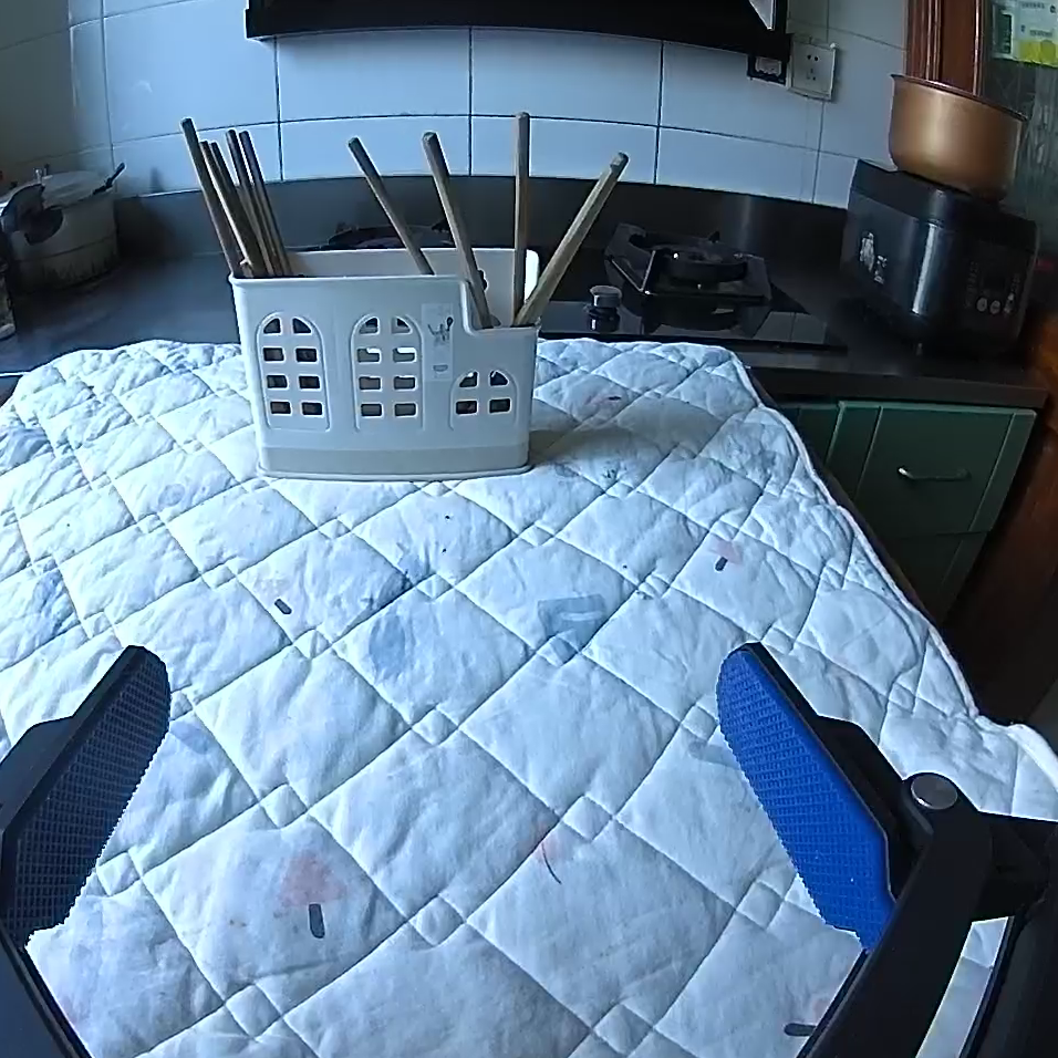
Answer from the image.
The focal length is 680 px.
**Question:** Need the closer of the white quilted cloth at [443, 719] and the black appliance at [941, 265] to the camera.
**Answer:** The white quilted cloth is closest.

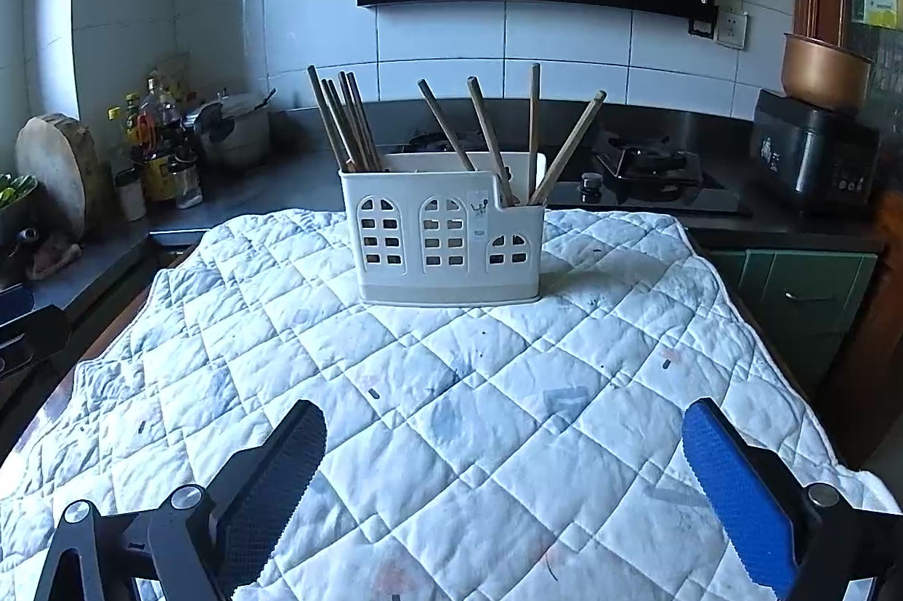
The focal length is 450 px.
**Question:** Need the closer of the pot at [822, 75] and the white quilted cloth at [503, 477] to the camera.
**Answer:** The white quilted cloth is closest.

